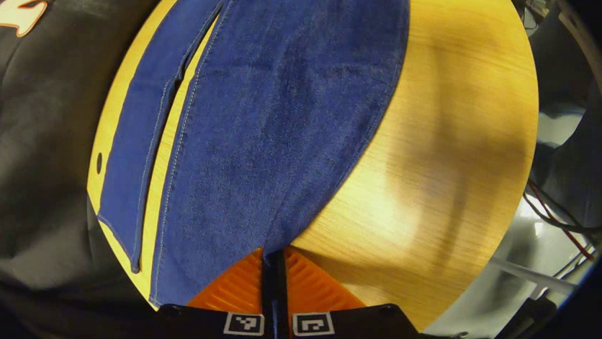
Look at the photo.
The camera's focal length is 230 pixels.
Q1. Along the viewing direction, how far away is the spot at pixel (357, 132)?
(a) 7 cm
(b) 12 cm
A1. b

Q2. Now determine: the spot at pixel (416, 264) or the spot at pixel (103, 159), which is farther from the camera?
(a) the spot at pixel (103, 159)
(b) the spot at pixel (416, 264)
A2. a

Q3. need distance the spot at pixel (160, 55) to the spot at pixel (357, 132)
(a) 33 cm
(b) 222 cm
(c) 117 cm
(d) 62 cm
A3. a

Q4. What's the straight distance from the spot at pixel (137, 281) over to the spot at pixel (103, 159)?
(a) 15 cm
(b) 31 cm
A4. b

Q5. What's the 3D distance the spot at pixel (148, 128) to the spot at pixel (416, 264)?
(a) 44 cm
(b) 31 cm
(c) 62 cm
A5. b

